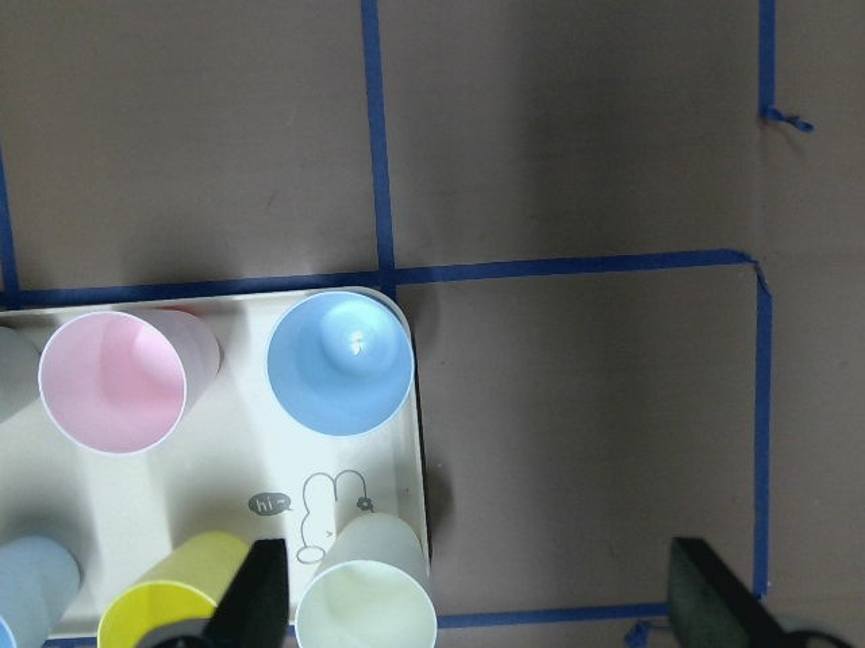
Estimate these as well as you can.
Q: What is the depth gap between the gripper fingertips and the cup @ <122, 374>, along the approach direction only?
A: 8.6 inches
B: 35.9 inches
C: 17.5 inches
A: A
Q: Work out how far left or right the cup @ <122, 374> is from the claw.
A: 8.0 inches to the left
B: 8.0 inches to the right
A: A
